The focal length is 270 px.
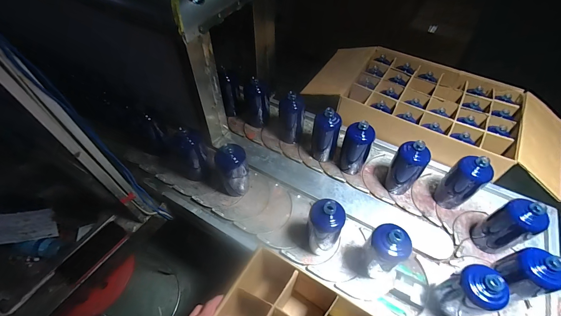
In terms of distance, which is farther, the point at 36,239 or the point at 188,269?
the point at 188,269

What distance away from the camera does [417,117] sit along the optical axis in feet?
2.840

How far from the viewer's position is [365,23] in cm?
195.0

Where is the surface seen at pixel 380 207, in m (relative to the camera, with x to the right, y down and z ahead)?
(0.283, 0.141, 0.758)

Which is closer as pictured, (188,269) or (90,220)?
(90,220)

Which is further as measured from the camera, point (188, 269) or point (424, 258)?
point (188, 269)

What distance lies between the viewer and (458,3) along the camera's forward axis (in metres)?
1.574

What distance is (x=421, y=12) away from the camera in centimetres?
172.0

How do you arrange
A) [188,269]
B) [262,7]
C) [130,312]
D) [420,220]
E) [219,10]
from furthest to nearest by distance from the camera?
1. [188,269]
2. [130,312]
3. [262,7]
4. [420,220]
5. [219,10]

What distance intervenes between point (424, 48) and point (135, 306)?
2.199 m

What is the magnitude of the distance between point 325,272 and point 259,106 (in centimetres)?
55.2

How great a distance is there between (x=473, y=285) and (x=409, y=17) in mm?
1806

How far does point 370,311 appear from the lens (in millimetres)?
608

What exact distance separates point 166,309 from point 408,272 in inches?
42.47

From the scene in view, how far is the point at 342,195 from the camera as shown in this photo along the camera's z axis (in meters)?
0.783

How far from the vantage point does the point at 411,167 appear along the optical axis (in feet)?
2.362

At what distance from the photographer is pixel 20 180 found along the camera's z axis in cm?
89.4

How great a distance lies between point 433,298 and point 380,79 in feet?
2.350

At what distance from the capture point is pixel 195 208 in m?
0.758

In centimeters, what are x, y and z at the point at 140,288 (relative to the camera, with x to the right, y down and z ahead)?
(-61.8, 57.9, 118.2)

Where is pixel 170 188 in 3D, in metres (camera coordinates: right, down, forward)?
(-0.331, 0.091, 0.807)

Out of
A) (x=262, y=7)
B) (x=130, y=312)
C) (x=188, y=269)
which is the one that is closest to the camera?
(x=262, y=7)

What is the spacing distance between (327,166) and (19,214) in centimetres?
100.9
